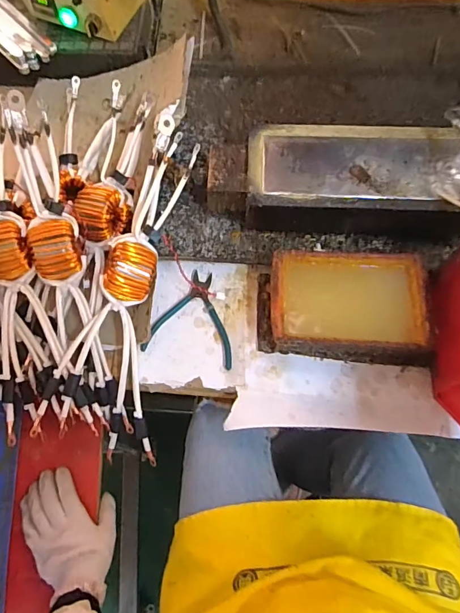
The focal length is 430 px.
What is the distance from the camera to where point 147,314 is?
60.4cm

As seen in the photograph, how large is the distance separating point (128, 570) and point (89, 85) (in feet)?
3.494

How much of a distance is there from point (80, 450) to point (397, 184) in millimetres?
603

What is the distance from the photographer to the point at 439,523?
59.2cm

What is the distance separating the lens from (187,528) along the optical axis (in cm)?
54.8

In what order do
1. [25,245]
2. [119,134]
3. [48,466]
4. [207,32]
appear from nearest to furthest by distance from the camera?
[25,245] < [48,466] < [119,134] < [207,32]

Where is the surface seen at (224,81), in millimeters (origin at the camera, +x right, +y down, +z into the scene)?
(-14, -415, 800)

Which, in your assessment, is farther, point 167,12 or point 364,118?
point 167,12

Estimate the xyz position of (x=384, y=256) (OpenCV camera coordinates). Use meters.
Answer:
(0.209, -0.068, 0.606)

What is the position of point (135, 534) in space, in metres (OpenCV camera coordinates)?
(-0.235, 0.563, 1.018)

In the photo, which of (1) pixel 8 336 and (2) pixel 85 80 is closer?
(1) pixel 8 336

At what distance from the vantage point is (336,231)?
2.213 ft

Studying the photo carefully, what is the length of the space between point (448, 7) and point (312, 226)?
2.105ft

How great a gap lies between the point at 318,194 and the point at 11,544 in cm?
66.0

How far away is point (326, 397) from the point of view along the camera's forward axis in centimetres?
59.1

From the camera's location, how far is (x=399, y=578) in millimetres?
537

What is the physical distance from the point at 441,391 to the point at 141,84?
677 millimetres

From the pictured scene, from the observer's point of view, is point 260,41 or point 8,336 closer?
point 8,336

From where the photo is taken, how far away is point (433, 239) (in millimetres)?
667

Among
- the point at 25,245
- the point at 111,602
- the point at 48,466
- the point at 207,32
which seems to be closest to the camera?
the point at 25,245

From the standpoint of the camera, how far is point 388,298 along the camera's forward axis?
580 millimetres

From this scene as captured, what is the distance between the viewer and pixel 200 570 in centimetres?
52.2

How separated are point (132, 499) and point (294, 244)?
0.771 meters
